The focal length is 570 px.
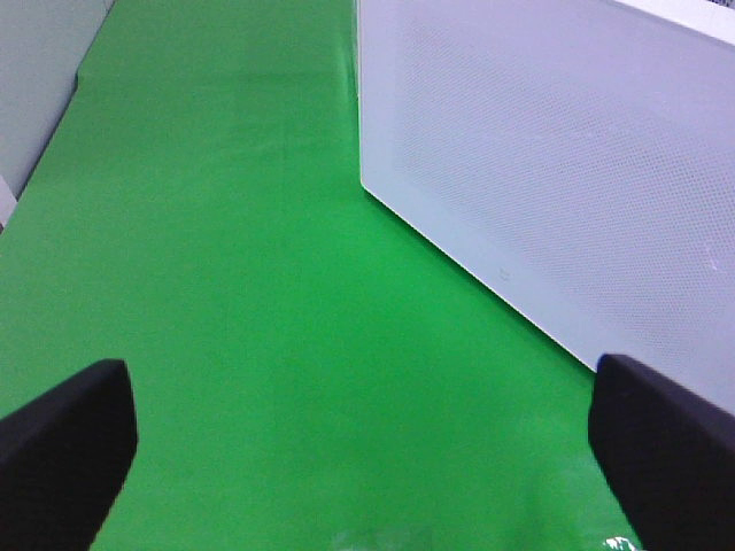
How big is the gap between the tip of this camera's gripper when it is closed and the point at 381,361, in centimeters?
32.1

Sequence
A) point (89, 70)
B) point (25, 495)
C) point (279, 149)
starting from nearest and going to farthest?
point (25, 495) → point (279, 149) → point (89, 70)

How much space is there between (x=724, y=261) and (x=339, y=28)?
66.6 centimetres

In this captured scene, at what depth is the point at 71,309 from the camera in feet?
1.58

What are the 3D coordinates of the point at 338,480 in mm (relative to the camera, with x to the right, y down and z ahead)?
(-18, 151, 374)

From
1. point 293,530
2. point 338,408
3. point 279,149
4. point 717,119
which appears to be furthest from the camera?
point 279,149

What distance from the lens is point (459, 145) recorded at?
0.42m

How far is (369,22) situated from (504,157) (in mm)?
155

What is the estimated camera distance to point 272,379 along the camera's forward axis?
0.43 metres

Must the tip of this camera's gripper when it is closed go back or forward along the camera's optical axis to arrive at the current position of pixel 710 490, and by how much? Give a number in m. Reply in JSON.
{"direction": "back", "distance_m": 0.036}

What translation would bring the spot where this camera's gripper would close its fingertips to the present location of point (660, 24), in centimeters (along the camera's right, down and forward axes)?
(13.8, -13.7, 14.7)

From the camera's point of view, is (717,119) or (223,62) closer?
(717,119)

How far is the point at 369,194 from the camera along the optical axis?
57.4 cm

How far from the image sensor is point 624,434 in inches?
4.28

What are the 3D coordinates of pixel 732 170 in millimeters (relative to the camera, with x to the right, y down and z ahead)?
(173, -38, 270)

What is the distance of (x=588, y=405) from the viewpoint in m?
0.41

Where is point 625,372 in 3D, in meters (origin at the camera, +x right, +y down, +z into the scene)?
(0.049, 0.023, 0.108)

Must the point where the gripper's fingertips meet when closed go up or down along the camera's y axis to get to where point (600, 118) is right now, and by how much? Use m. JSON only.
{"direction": "up", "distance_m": 0.104}

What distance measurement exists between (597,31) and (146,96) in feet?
1.91

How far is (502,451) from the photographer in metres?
0.38

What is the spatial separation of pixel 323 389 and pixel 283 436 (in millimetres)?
45

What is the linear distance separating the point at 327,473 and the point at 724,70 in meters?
0.32

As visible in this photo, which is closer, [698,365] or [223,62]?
[698,365]

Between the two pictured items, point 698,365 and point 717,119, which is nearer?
point 717,119

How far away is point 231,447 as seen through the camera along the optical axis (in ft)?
1.29

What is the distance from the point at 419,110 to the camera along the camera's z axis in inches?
17.31

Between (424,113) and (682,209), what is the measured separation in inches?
7.89
